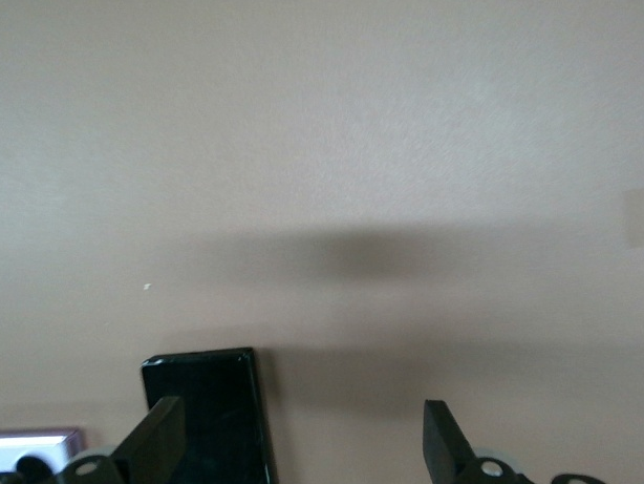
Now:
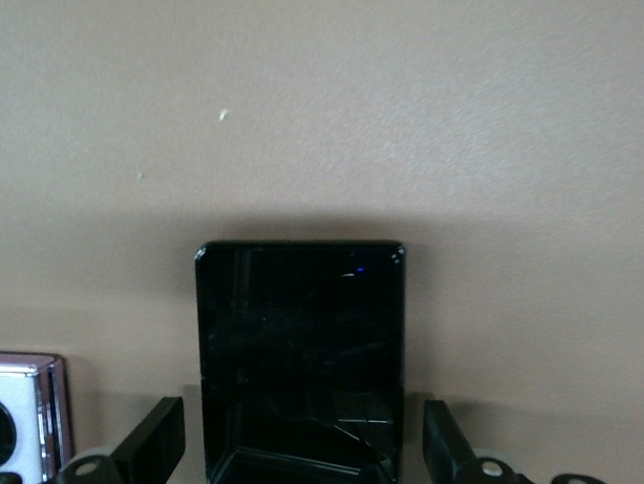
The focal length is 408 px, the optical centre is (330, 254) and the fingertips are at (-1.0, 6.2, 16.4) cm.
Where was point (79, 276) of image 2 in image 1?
[83, 383]
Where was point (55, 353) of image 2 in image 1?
[75, 427]
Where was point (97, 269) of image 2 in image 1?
[92, 379]
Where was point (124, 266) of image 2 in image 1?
[106, 376]
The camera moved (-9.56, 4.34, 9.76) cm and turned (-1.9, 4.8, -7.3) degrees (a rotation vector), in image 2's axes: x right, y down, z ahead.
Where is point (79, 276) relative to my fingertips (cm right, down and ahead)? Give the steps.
Match in image 1: (83, 383)
Lens distortion: small
Without the rotation = (83, 383) rotated by (1.9, -4.8, 7.3) degrees = (22, 339)
Disparity in y = 339 − 276 = 63 px
Pixels from centre = 339 − 254 = 85 px
Depth = (focal length × move down − pixels from centre × move ahead) ÷ disparity = (408 × 4.34 − 85 × 9.76) ÷ 63 = (1770.72 − 829.6) ÷ 63 = 941.12 ÷ 63 = 14.9 cm
Right of the camera = (x − centre x) × depth ÷ focal length = (79 − 330) × 14.9 ÷ 408 = -9.2 cm
Down from the camera = (y − centre y) × depth ÷ focal length = (276 − 254) × 14.9 ÷ 408 = 0.8 cm
From the fingertips = (right, down, depth) − fingertips = (-9.2, 0.8, 14.9) − (-1.0, 6.2, 16.4) = (-8.2, -5.4, -1.5) cm
Between the fingers? no
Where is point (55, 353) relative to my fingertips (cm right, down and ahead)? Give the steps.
Match in image 1: (75, 427)
Lens distortion: small
Without the rotation = (75, 427) rotated by (1.9, -4.8, 7.3) degrees = (8, 384)
Disparity in x = 8 − 55 = -47 px
Pixels from centre = 8 − 330 = -322 px
Depth = (focal length × move right − pixels from centre × move ahead) ÷ disparity = (408 × (-9.56) − (-322) × 9.76) ÷ (-47) = (-3900.48 − (-3142.72)) ÷ (-47) = -757.76 ÷ (-47) = 16.1 cm
Right of the camera ≈ -11.0 cm
Down from the camera ≈ 4.0 cm
From the fingertips = (right, down, depth) − fingertips = (-11.0, 4.0, 16.1) − (-1.0, 6.2, 16.4) = (-10.0, -2.2, -0.3) cm
Between the fingers? no
